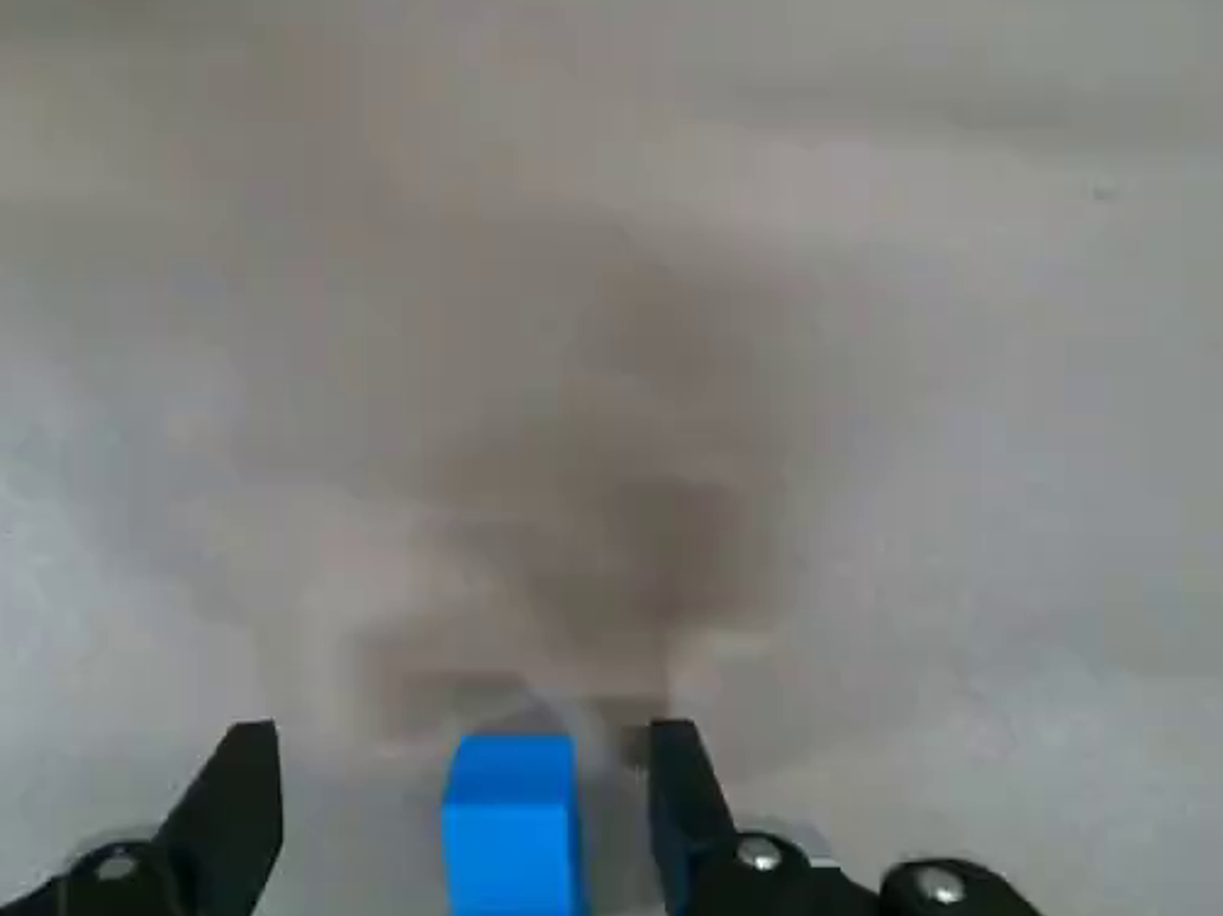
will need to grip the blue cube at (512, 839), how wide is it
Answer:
Around 20 mm.
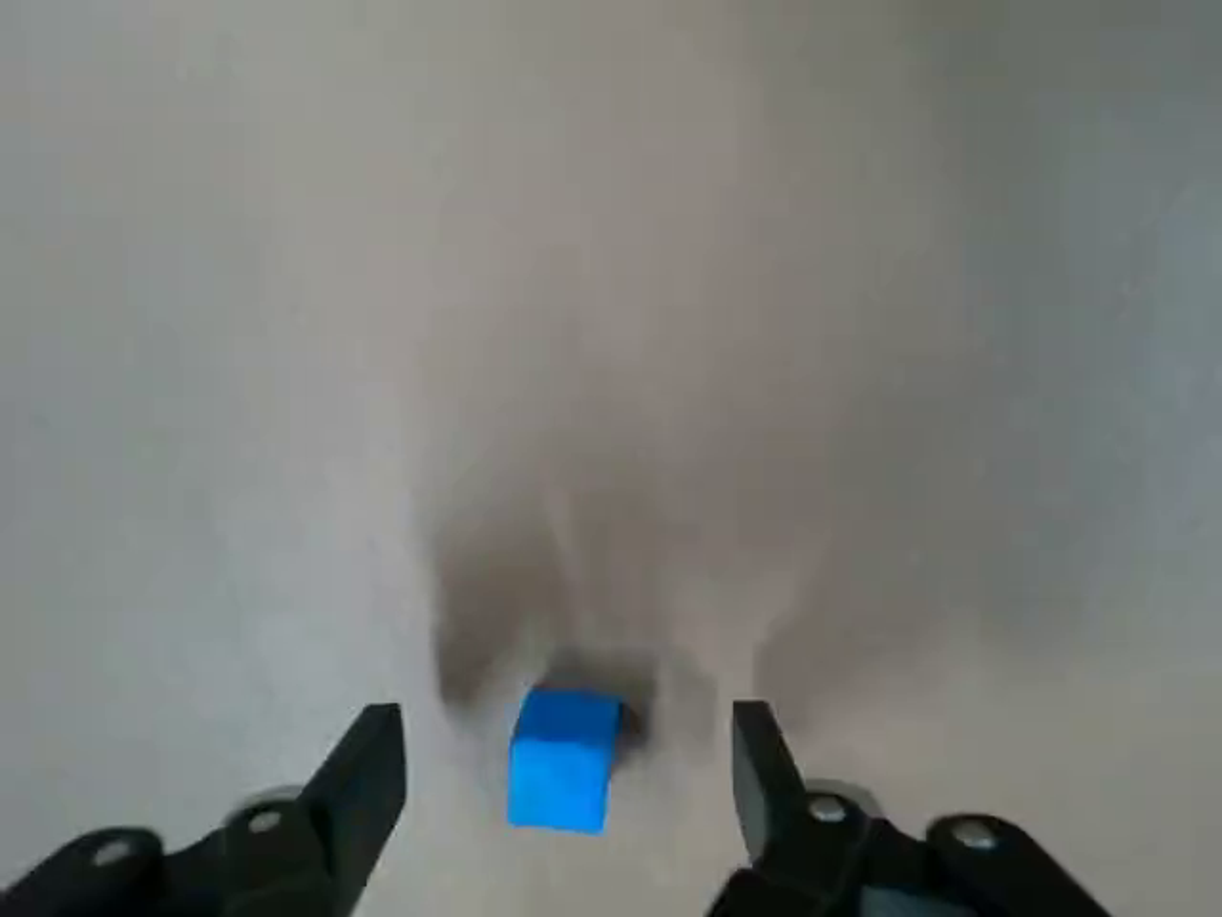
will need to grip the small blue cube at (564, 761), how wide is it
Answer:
Around 20 mm.
